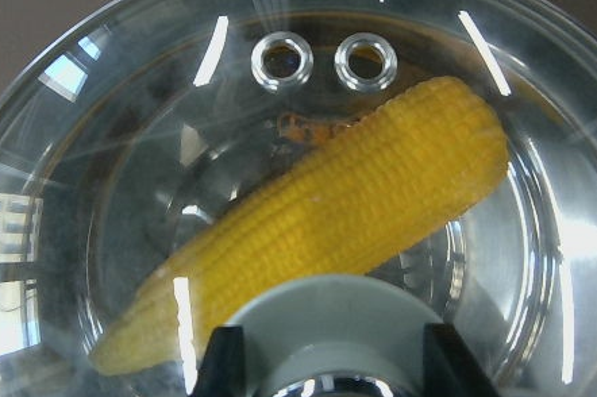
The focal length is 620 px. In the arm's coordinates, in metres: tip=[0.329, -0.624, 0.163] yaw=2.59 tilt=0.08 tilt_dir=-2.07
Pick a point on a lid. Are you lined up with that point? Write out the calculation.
Lid: at (223, 73)
Where the gripper would land: (332, 358)
Gap right in the image ~ -0.034 m
Gap up in the image ~ 0.079 m
Image right, in the arm's axes = (cos(yaw), sin(yaw)) = (cos(2.59), sin(2.59)) = (-0.852, 0.524)
Image up, in the arm's axes = (-sin(yaw), cos(yaw)) = (-0.524, -0.852)
Move = gap right * image right + gap up * image up = -0.034 * (-0.852, 0.524) + 0.079 * (-0.524, -0.852) = (-0.012, -0.085) m
Goal = tip + move = (0.329, -0.624) + (-0.012, -0.085) = (0.317, -0.709) m
Length of the move = sqrt((-0.012)**2 + (-0.085)**2) = 0.086 m
Lined up (within 0.02 m)? 0.086 >= 0.02, so no
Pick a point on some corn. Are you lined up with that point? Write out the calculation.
Corn: at (422, 158)
Where the gripper would land: (332, 358)
Gap right in the image ~ 0.036 m
Gap up in the image ~ 0.046 m
Image right, in the arm's axes = (cos(yaw), sin(yaw)) = (cos(2.59), sin(2.59)) = (-0.852, 0.524)
Image up, in the arm's axes = (-sin(yaw), cos(yaw)) = (-0.524, -0.852)
Move = gap right * image right + gap up * image up = 0.036 * (-0.852, 0.524) + 0.046 * (-0.524, -0.852) = (-0.055, -0.020) m
Goal = tip + move = (0.329, -0.624) + (-0.055, -0.020) = (0.274, -0.644) m
Length of the move = sqrt((-0.055)**2 + (-0.020)**2) = 0.059 m
Lined up (within 0.02 m)? 0.059 >= 0.02, so no
